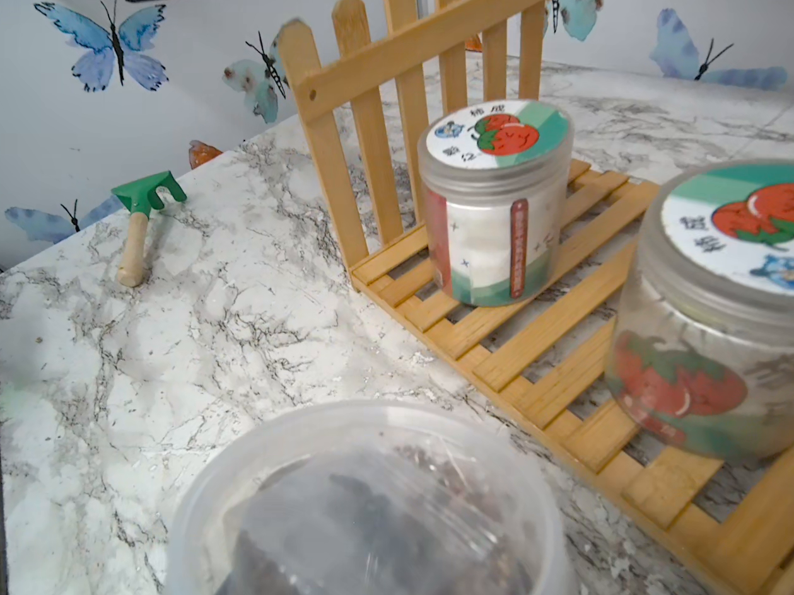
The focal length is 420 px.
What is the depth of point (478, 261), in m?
0.25
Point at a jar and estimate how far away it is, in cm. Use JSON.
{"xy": [496, 149], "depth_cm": 22.3}
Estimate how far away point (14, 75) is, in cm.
49.5
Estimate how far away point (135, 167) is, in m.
0.61
